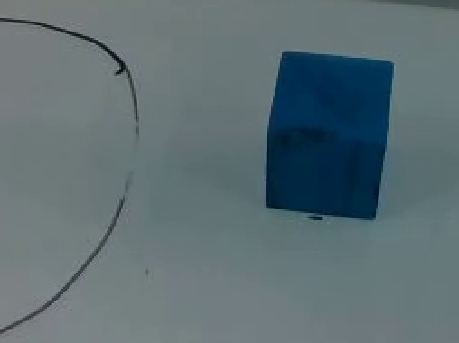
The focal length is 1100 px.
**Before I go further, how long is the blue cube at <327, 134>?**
approx. 7.0 cm

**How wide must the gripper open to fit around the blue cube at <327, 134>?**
approx. 4.8 cm

